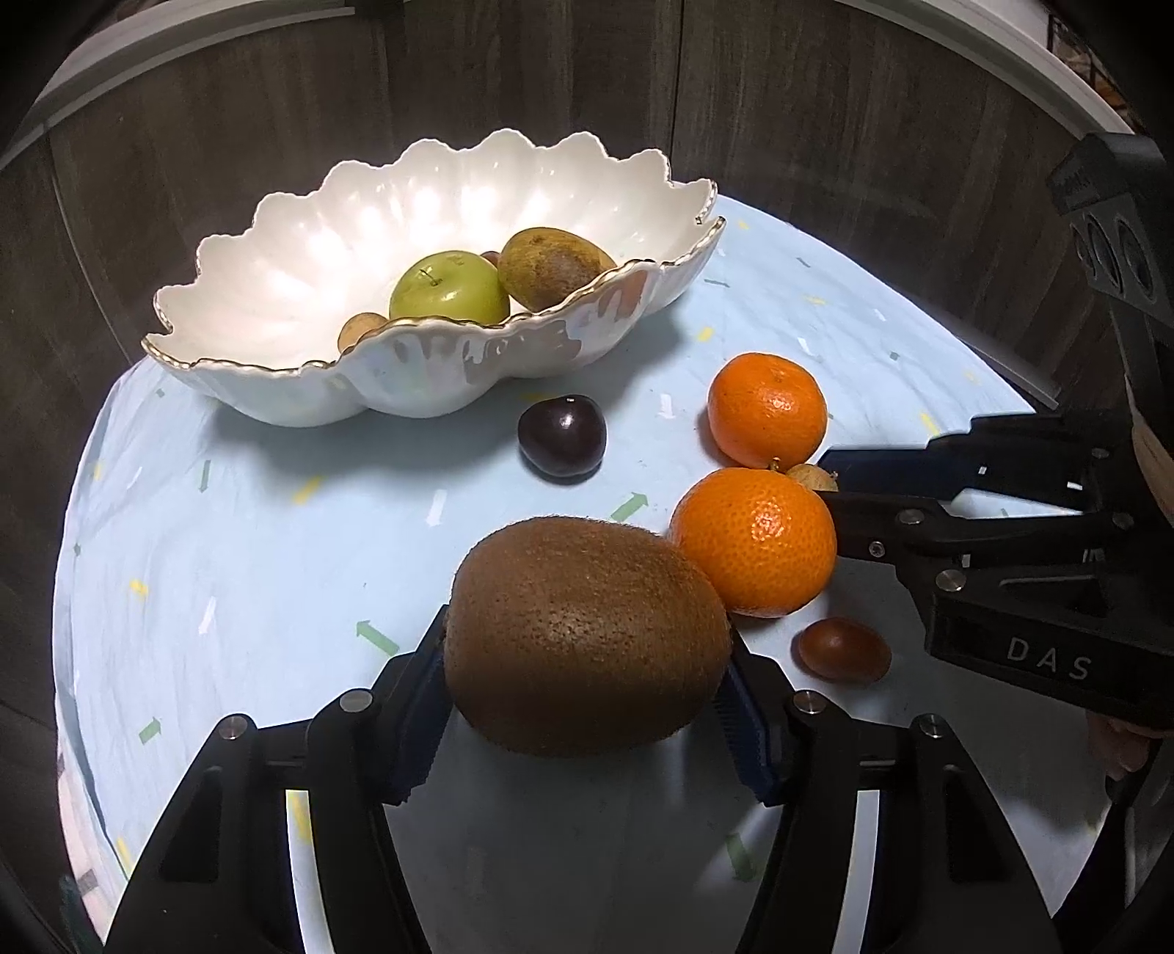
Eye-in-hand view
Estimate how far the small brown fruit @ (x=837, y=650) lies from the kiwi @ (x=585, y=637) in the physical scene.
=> About 7.9 cm.
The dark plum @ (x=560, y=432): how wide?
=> Best guess: 2.9 cm.
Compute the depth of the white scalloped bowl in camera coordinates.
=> 17.7 cm or so.
